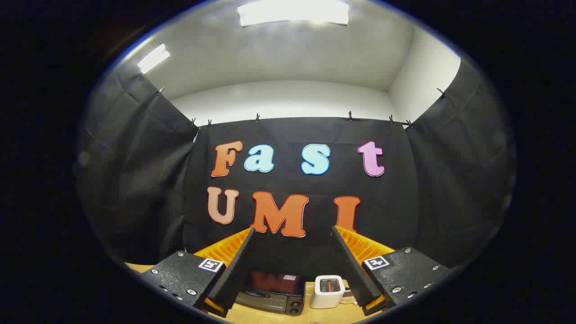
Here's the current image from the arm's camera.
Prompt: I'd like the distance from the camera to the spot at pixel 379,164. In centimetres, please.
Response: 83.7cm

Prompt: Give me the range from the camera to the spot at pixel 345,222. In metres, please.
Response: 0.738m

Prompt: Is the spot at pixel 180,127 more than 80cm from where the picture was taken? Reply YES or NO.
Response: YES

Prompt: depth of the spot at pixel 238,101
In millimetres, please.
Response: 1891mm

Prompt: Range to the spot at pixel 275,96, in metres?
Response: 1.881m

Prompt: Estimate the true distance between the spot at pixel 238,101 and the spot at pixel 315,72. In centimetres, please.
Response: 127.9cm

